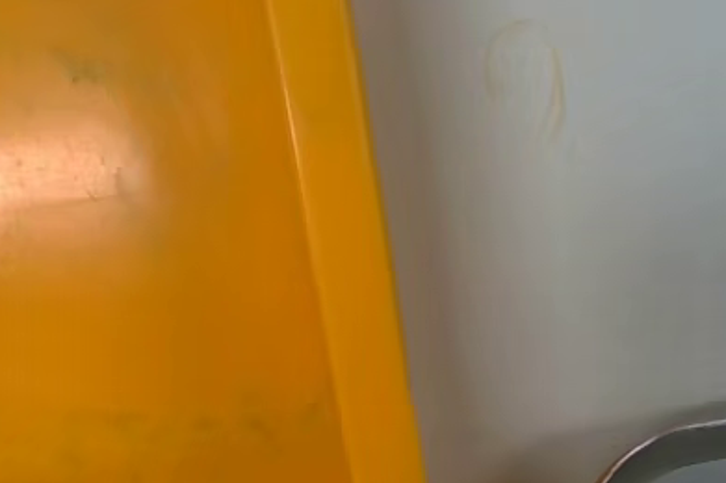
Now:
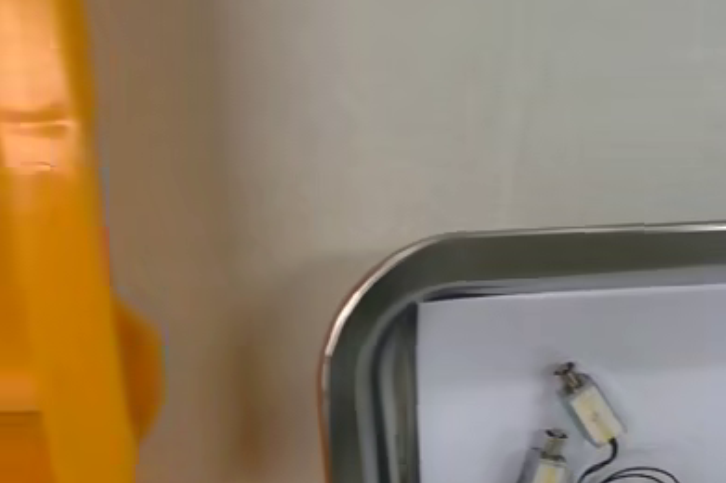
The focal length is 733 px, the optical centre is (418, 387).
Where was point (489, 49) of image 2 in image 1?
[684, 243]
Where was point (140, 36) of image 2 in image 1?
hidden
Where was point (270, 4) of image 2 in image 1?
[492, 234]
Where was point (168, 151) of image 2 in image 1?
[411, 366]
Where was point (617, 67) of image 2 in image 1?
out of view
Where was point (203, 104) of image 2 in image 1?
[439, 324]
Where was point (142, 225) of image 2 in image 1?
hidden
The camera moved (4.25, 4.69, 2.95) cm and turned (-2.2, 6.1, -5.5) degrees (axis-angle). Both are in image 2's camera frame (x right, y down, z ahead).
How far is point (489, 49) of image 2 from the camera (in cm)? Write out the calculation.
Match in image 1: (684, 243)
Lens distortion: small
With the camera's turn undone = (684, 243) rotated by (2.2, -6.1, 5.5) degrees = (614, 241)
Disparity in y = 241 - 49 = 192 px
Pixels from centre = 241 - 387 = -146 px
Depth = (focal length · move down - pixels from centre · move ahead) / disparity = (733 · 4.69 - (-146) · 2.95) / 192 = (3437.77 - (-430.7)) / 192 = 3868.47 / 192 = 20.1 cm
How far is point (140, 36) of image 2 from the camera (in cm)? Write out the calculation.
Match in image 1: hidden, so can't triangulate
Depth by eye ≈ 18.7 cm
